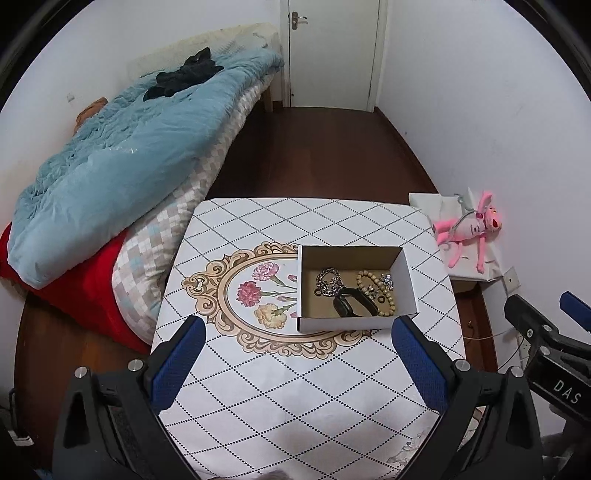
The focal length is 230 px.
what is distance of point (237, 224) to the camera
[inches] 18.4 inches.
Which one is deeper in the image, point (429, 327) or point (262, 66)? Point (262, 66).
Looking at this photo, what's the depth of point (171, 206), in inches? 19.1 inches.
Does the gap between the lens and point (392, 272) exceed 10 inches? Yes.
Which is closer to where the photo was taken from, point (369, 290) or point (491, 248)? Point (369, 290).
need distance point (262, 66) to point (429, 327)
[inches] 63.0 inches.
Can you measure point (171, 206) to point (237, 224), in inches? 7.4 inches.
